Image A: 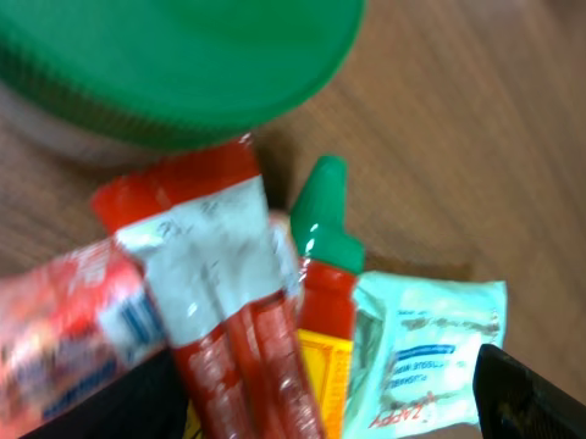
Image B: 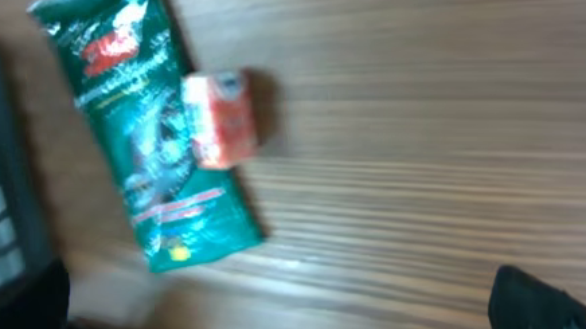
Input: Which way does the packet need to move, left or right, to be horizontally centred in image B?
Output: right
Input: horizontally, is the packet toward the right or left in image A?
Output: right
